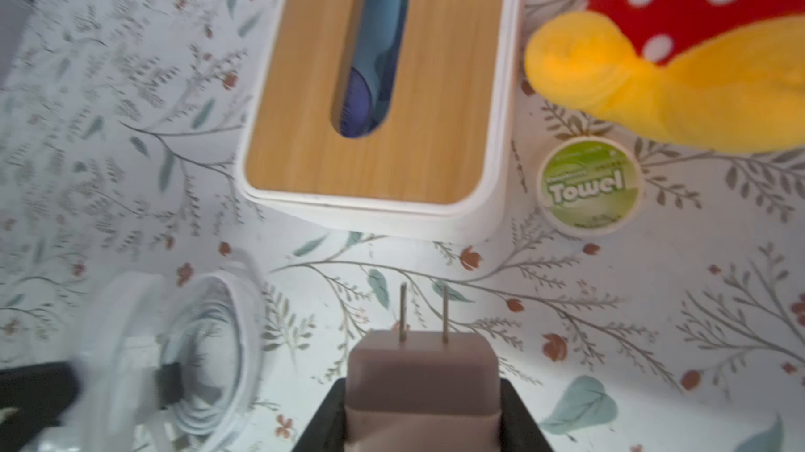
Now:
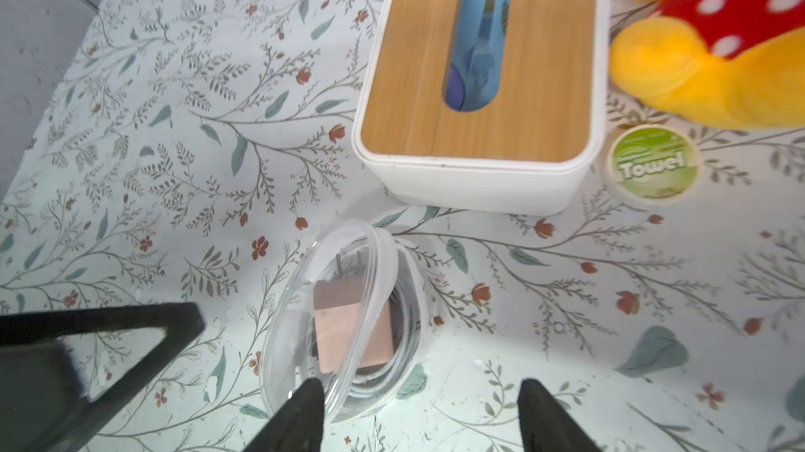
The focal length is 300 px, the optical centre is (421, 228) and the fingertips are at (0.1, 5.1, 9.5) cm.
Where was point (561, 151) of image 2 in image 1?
[451, 190]
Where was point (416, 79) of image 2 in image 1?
[305, 97]
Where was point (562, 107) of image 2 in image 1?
[457, 134]
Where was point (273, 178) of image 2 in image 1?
[198, 197]
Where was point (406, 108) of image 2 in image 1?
[292, 133]
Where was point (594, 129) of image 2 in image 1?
[489, 162]
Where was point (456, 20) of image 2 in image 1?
[354, 22]
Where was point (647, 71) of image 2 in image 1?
[562, 83]
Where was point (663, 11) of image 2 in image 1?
[589, 3]
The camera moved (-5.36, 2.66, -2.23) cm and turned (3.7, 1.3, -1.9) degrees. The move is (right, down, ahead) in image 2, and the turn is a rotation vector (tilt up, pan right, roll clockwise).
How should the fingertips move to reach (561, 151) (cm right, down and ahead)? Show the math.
Same point in image 1: (451, 190)
Lens distortion: small
Without the rotation = (451, 190) rotated by (-3.7, -1.3, 1.9) degrees = (445, 210)
Parallax in x = 445 - 561 = -116 px
Pixels from centre = 445 - 421 = 24 px
Depth = (focal length * move right - pixels from centre * move ahead) / parallax = (300 * (-5.36) - 24 * (-2.23)) / (-116) = (-1608 - (-53.52)) / (-116) = -1554.48 / (-116) = 13.4 cm
Right of the camera ~ 6.3 cm
Down from the camera ~ -3.2 cm
From the fingertips = (right, down, depth) - fingertips = (6.3, -3.2, 13.4) - (0.1, 5.1, 9.5) = (6.2, -8.3, 3.9) cm
If I closed now, would that point be between the fingertips? no
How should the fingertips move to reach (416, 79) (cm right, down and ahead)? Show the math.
Same point in image 1: (305, 97)
Lens distortion: small
Without the rotation = (305, 97) rotated by (-3.7, -1.3, 1.9) degrees = (304, 115)
Parallax in x = 304 - 416 = -112 px
Pixels from centre = 304 - 421 = -117 px
Depth = (focal length * move right - pixels from centre * move ahead) / parallax = (300 * (-5.36) - (-117) * (-2.23)) / (-112) = (-1608 - 260.91) / (-112) = -1868.91 / (-112) = 16.7 cm
Right of the camera ~ -0.2 cm
Down from the camera ~ -7.7 cm
From the fingertips = (right, down, depth) - fingertips = (-0.2, -7.7, 16.7) - (0.1, 5.1, 9.5) = (-0.3, -12.8, 7.2) cm
If I closed now, would that point be between the fingertips? no
